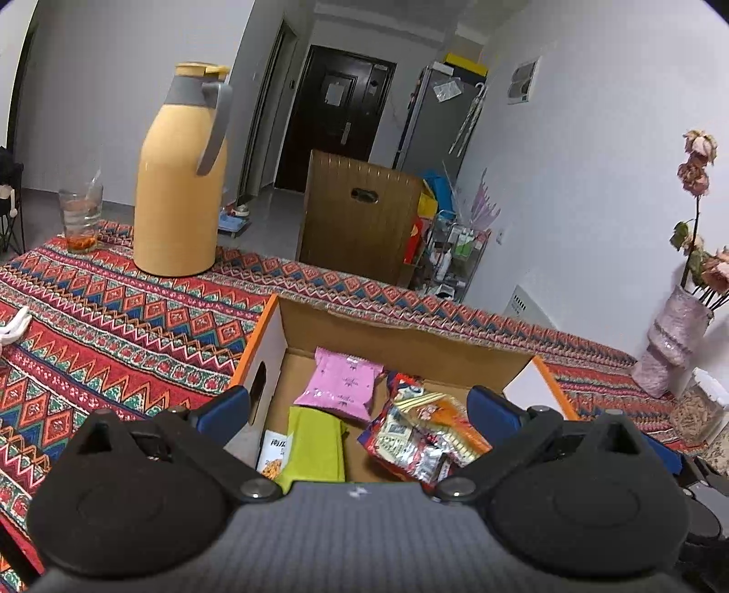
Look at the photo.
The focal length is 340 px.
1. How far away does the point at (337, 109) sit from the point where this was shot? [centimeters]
Approximately 407.8 cm.
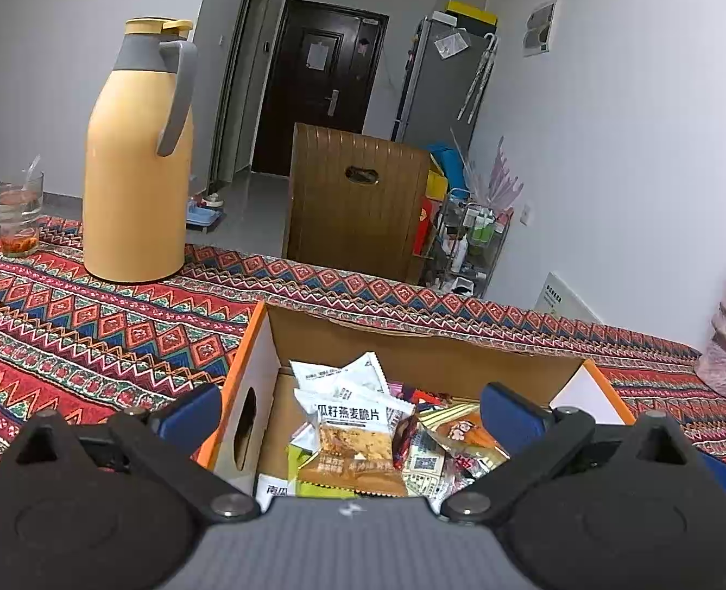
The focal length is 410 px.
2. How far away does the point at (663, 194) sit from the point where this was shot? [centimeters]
Approximately 91.4 cm.
